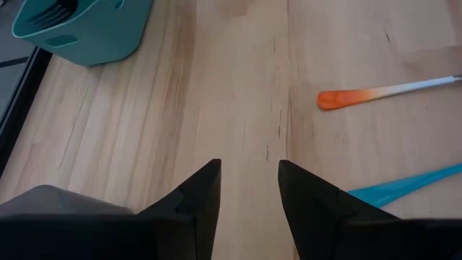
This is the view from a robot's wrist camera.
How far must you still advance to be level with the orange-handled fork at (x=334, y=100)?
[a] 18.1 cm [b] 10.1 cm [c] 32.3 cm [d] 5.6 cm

[b]

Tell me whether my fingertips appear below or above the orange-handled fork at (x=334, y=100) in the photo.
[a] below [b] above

[a]

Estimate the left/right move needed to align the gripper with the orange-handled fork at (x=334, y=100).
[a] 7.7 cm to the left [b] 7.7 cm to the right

[b]

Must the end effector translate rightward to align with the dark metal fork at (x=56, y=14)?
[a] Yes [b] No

[b]

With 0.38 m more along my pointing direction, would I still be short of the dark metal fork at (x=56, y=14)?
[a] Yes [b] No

[b]

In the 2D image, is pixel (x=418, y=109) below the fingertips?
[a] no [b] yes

[a]

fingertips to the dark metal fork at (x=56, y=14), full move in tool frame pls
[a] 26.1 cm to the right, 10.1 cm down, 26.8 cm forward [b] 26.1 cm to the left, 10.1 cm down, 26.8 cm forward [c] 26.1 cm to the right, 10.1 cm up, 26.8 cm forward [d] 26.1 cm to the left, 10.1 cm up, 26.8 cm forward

[d]

